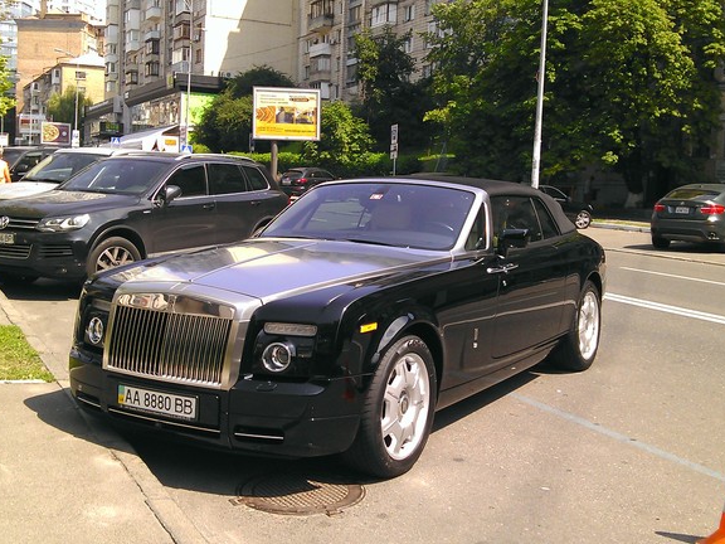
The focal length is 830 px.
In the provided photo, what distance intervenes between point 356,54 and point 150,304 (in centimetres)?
5690

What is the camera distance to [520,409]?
20.6 ft

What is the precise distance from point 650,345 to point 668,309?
2.64m

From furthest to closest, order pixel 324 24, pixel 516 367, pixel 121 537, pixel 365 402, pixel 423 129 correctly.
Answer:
pixel 324 24 → pixel 423 129 → pixel 516 367 → pixel 365 402 → pixel 121 537

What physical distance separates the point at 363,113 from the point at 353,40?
39.4 feet

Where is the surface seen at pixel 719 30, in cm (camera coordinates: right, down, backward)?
(1511, -1021, -3509)

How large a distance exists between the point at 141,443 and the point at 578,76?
113 feet

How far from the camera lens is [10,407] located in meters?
5.42

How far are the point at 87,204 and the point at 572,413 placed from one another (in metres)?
6.74

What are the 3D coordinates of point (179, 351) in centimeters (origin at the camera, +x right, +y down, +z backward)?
(-98, 43, -446)

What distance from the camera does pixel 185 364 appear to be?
4438mm

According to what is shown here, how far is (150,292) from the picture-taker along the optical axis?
461cm

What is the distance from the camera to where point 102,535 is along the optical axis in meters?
3.68

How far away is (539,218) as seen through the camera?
699 cm

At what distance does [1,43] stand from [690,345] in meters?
10.7

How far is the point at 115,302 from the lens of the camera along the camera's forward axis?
4.78 meters

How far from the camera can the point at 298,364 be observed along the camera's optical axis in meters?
4.27

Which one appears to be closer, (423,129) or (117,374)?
(117,374)

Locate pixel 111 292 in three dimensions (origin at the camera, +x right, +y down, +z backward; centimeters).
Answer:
(-149, 12, -492)

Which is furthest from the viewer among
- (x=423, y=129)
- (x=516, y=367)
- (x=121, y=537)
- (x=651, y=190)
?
(x=423, y=129)

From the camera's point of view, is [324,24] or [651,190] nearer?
[651,190]

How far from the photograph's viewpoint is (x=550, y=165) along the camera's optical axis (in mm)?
36369

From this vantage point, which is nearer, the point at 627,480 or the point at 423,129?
the point at 627,480
